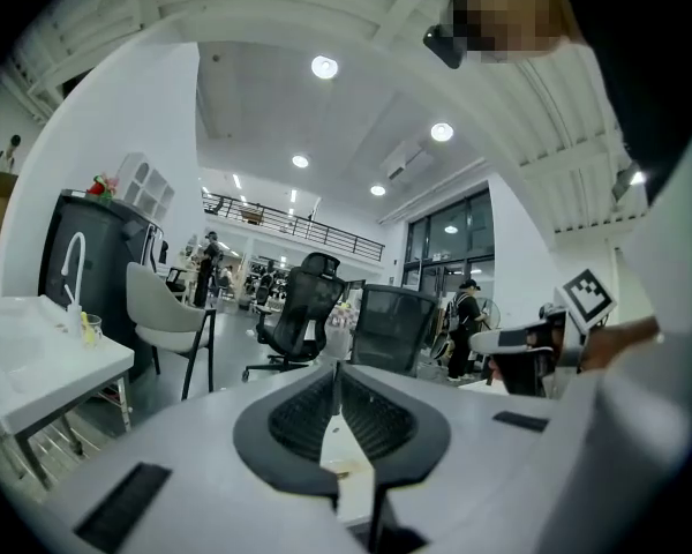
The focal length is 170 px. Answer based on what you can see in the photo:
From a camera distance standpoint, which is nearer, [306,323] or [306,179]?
[306,323]

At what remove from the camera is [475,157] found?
12.124 ft

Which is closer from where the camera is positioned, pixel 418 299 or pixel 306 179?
pixel 418 299

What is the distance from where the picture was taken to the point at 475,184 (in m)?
3.803

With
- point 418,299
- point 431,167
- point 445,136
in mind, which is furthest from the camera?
point 431,167

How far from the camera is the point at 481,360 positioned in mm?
2758

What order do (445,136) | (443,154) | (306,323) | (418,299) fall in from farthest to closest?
(443,154) → (445,136) → (306,323) → (418,299)

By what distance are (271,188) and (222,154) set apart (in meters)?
2.418

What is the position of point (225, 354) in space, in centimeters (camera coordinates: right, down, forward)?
(-126.9, 83.1, 151.2)

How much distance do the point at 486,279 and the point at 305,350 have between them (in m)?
4.489

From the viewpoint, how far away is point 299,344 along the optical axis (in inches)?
47.43

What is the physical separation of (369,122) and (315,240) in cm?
434.8

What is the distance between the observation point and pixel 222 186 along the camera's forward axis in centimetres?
589.4

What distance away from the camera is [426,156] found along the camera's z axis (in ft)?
13.925

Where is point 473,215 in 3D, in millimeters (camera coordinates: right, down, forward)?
(3685, -1775, 4293)

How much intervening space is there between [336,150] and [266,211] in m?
3.382

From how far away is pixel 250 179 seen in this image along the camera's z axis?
581.0 centimetres

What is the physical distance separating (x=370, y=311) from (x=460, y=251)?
15.248 feet

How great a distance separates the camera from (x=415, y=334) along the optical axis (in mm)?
1109

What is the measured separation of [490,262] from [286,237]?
6178mm

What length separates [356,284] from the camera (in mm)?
7942

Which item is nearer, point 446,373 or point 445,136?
point 446,373

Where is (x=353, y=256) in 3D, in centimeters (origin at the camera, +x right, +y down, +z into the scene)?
(29.2, -78.2, 667.9)
